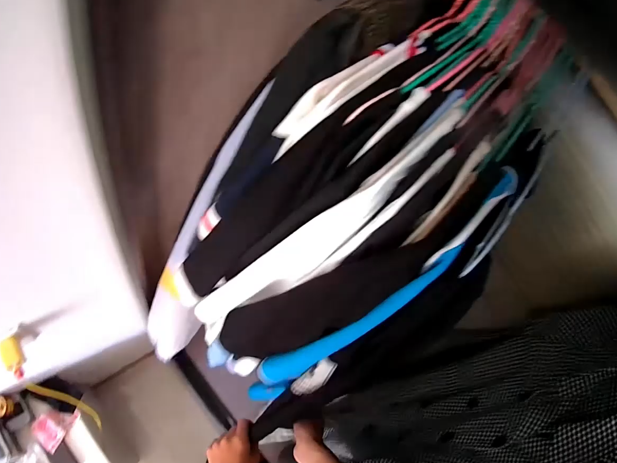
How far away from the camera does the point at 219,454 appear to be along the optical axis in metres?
0.42

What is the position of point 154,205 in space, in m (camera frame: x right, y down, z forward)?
(-0.185, -0.033, 0.364)

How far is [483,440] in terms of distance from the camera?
417 mm

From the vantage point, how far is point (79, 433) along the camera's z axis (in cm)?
53.7

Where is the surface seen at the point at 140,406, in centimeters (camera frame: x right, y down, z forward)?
(-66.3, 71.6, 106.1)

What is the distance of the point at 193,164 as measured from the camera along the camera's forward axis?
1.211 ft

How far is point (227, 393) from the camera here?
3.121 feet

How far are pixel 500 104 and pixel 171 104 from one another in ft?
1.01

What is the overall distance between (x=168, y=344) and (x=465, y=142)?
0.58 metres

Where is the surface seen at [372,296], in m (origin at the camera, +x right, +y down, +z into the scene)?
(0.053, 0.052, 0.260)

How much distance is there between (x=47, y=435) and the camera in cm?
49.0

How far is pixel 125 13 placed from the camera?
0.485 feet

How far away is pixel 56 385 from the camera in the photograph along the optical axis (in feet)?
1.91

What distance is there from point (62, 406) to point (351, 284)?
2.593 ft

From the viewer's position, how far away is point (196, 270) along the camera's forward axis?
35.9 centimetres
